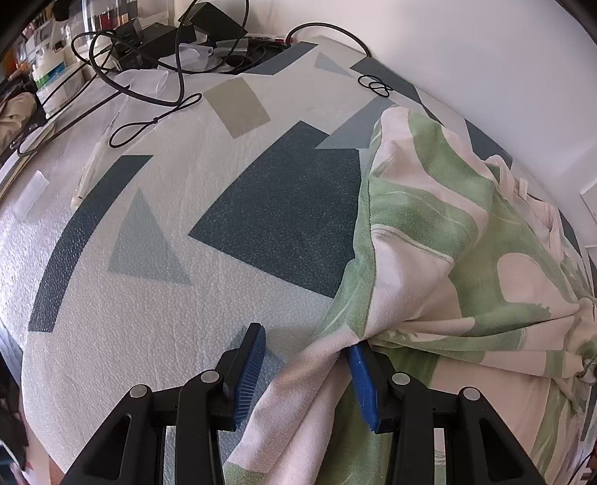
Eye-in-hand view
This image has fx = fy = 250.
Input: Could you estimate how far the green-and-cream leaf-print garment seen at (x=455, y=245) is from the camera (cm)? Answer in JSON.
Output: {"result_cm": 12.0}
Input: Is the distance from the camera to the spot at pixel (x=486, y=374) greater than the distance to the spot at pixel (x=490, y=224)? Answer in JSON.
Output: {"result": false}
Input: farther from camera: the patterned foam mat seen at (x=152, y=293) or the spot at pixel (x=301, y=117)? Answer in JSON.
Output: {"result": "spot at pixel (x=301, y=117)"}
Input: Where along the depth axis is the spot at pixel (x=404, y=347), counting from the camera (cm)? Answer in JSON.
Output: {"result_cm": 11.9}
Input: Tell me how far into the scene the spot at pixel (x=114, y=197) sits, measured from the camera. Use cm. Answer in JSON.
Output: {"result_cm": 12.3}
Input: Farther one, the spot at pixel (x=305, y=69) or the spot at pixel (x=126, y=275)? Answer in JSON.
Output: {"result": "spot at pixel (x=305, y=69)"}
